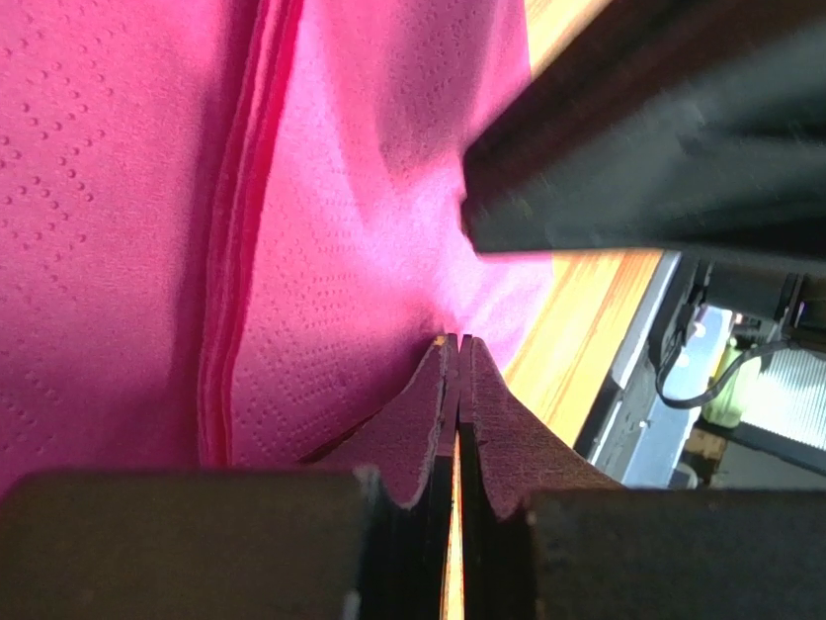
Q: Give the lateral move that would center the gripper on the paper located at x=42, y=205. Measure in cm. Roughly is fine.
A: 4 to the left
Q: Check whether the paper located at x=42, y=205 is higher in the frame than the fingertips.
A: yes
